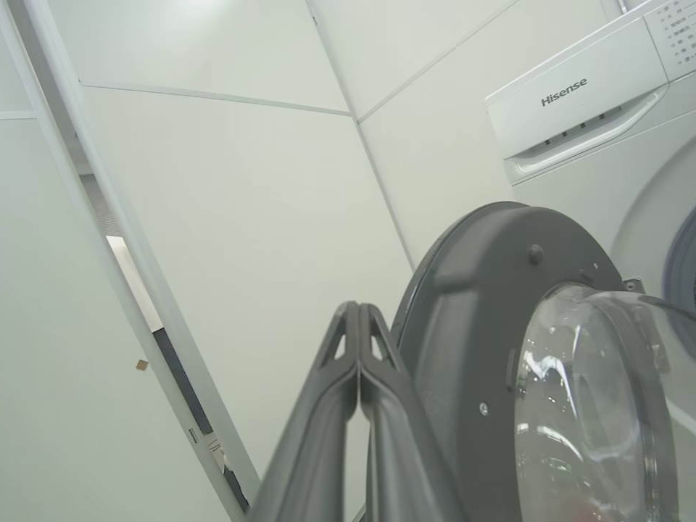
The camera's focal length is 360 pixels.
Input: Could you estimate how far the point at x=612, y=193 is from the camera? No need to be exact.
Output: 0.42 meters, roughly.
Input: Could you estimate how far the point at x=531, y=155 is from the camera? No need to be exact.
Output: 0.47 meters, roughly.
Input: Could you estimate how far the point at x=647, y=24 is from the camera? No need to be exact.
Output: 0.36 meters, roughly.
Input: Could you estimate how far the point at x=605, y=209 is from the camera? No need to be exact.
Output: 0.43 meters, roughly.
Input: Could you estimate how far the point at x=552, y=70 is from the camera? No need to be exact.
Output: 0.44 meters, roughly.
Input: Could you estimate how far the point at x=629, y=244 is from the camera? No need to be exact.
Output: 0.43 meters, roughly.
